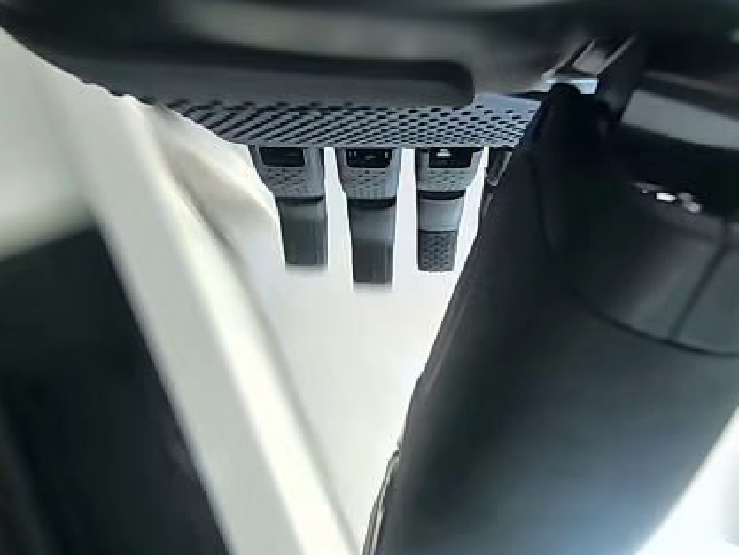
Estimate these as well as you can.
1. Estimate how far from the lens the point at x=259, y=429 is. Roughly is fine. Tell me briefly.
Maybe 353 millimetres.
2. the point at x=57, y=172 vs the point at x=651, y=520, which is further away
Answer in a sentence.
It's the point at x=57, y=172.
3. I want to know how far the point at x=651, y=520 is from the point at x=429, y=465. Roughly is fine. Tell me briefly.
~31 millimetres
4. Which is nearer in depth, the point at x=381, y=520 or the point at x=206, y=330? Answer in a sentence.
It's the point at x=381, y=520.
